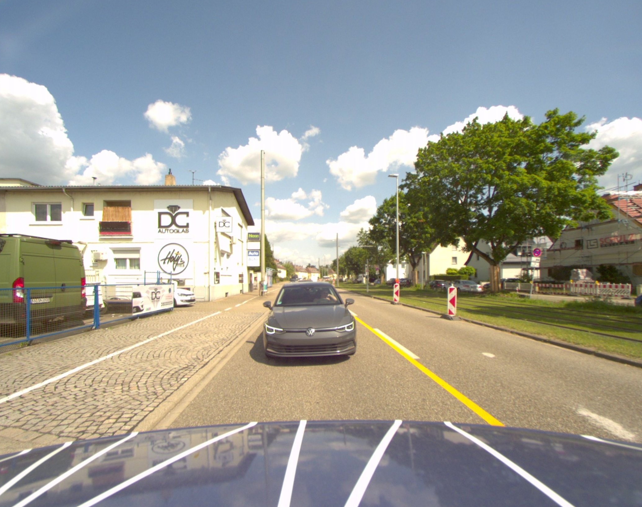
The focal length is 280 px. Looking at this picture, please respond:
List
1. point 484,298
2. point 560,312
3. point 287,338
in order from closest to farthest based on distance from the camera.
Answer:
point 287,338, point 560,312, point 484,298

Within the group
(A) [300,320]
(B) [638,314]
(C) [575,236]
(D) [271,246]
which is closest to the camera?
(A) [300,320]

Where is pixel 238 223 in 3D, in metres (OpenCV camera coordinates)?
(-7.29, -2.51, 24.30)

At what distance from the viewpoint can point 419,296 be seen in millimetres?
24517

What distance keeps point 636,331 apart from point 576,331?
1.84 metres

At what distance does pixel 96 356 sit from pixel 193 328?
11.1ft

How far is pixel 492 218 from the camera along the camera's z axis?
2382 centimetres

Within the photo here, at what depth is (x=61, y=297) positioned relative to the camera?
24.0 feet

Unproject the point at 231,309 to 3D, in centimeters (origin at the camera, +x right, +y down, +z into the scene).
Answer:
(-488, 300, 1457)

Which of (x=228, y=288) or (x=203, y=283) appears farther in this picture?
(x=228, y=288)

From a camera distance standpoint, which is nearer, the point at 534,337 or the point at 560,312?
the point at 534,337

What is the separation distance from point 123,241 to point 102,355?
14519 millimetres

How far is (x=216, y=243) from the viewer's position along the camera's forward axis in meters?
17.8

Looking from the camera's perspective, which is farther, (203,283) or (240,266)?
(240,266)

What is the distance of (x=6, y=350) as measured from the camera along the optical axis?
198 inches

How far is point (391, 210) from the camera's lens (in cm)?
3983

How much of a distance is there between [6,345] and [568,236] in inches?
1746

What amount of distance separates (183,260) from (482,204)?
2674 cm

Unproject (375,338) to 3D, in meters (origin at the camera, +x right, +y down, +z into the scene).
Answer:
(1.45, 2.34, 7.57)

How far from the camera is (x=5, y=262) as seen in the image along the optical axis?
20.2 ft

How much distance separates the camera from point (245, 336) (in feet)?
26.0

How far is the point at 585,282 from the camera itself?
83.3 feet

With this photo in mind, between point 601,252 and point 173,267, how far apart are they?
37.7 metres
